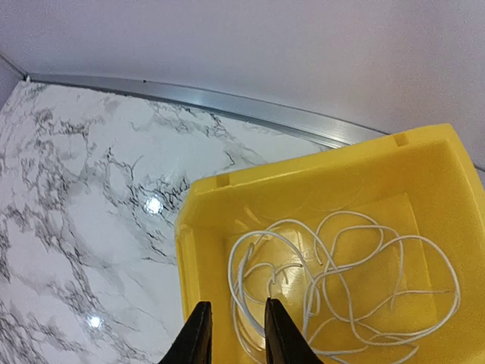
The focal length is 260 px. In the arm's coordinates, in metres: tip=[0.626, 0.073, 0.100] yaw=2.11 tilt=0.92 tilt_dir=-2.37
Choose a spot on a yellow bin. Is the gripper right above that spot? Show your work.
Yellow bin: at (413, 180)
Going straight down, the gripper lands at: (272, 303)
Error right in the picture ~ 0.100 m
Error up in the picture ~ 0.064 m
Picture right, in the arm's axes = (cos(yaw), sin(yaw)) = (cos(2.11), sin(2.11)) = (-0.513, 0.858)
Picture up, in the arm's axes = (-sin(yaw), cos(yaw)) = (-0.858, -0.513)
Move = error right * picture right + error up * picture up = 0.100 * (-0.513, 0.858) + 0.064 * (-0.858, -0.513) = (-0.106, 0.053) m
New position = tip + move = (0.626, 0.073) + (-0.106, 0.053) = (0.520, 0.126) m
Distance to move = sqrt((-0.106)**2 + 0.053**2) = 0.119 m
Lined up (within 0.02 m)? 0.119 >= 0.02, so no
